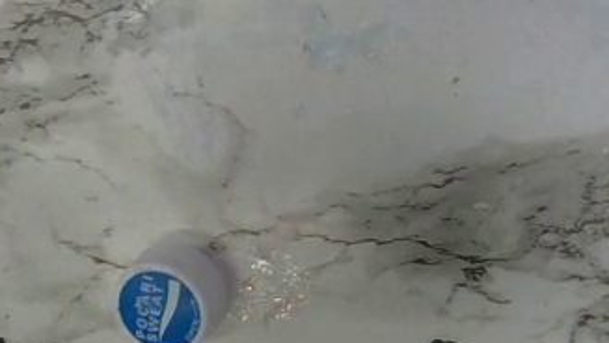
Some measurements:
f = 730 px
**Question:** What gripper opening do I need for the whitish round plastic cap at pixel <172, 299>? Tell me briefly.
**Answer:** Width-wise, the whitish round plastic cap at pixel <172, 299> comes in at 2.7 cm.

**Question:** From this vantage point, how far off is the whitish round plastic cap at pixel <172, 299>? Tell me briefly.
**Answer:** From the lens, the whitish round plastic cap at pixel <172, 299> is about 20.2 cm away.

